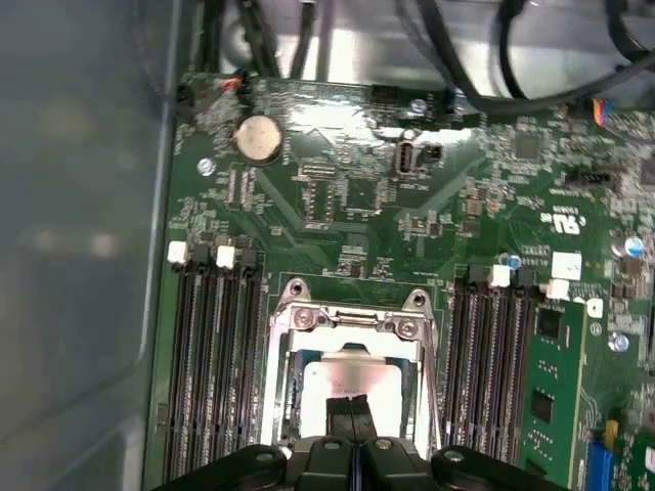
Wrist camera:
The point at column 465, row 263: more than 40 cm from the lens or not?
No
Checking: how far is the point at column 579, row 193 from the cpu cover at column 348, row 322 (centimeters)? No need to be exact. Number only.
12
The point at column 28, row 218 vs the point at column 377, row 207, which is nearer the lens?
point at column 28, row 218
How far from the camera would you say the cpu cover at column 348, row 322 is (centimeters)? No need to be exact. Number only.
18
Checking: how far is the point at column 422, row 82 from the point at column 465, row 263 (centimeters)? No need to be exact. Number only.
9
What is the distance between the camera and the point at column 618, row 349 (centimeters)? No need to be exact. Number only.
18
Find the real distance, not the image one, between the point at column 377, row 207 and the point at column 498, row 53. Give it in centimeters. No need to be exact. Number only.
10
